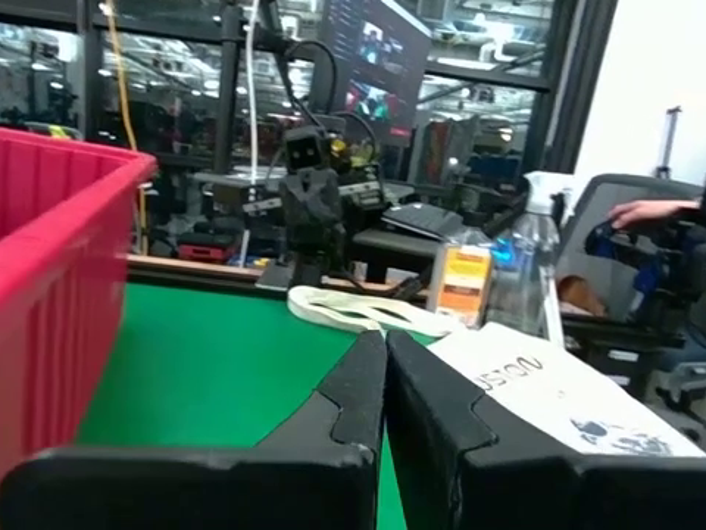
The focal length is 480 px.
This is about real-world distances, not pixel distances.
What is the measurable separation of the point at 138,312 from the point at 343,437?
2.098 ft

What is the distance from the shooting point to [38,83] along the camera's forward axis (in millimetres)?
3332

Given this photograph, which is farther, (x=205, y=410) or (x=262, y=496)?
(x=205, y=410)

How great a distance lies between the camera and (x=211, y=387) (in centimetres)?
48.1

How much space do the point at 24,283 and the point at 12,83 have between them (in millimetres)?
4180

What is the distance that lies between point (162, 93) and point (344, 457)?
3.861 m

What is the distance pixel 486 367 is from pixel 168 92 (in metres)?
3.476

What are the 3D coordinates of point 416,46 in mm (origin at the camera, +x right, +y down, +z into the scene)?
(198, -686, 1512)

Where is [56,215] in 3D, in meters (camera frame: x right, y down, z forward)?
(-0.139, -0.023, 0.213)

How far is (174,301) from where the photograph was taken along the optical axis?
694mm

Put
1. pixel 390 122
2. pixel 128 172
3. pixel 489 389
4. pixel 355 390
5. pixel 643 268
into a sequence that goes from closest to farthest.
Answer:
pixel 355 390, pixel 128 172, pixel 489 389, pixel 643 268, pixel 390 122

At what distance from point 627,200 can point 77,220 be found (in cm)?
166.3

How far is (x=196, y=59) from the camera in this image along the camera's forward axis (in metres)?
3.379

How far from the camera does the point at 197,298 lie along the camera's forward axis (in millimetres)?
723

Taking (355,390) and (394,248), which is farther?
(394,248)

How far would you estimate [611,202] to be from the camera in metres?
1.574

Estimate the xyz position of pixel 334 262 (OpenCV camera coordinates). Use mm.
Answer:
(-33, -3, 816)

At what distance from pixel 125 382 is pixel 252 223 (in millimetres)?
264

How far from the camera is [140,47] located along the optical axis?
131.43 inches

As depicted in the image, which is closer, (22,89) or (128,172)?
(128,172)

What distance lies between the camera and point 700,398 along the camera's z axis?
2.350m

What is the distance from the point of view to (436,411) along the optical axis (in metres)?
0.068

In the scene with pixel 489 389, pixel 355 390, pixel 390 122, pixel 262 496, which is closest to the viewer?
pixel 262 496
